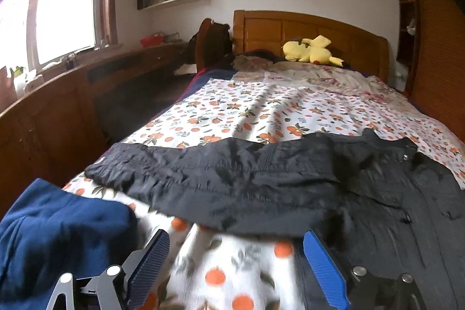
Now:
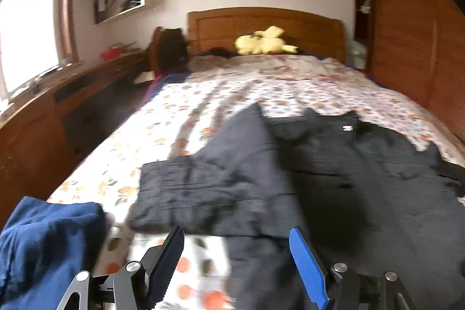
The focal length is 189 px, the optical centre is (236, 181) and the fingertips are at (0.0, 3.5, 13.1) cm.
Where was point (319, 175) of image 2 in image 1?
[383, 206]
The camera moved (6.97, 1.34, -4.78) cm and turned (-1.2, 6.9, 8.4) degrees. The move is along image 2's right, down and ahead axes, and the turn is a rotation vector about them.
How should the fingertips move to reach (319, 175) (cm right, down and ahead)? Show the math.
Match in image 1: (383, 206)
Lens distortion: too large to triangulate
Depth ≈ 30.5 cm
Right of the camera ≈ 14.2 cm
Down from the camera ≈ -0.9 cm
Offset = (right, down, depth) - fingertips = (14.2, -0.9, 30.5) - (0.0, 3.5, 13.1) = (14.2, -4.4, 17.4) cm
Would closing now pinch that exact spot? no
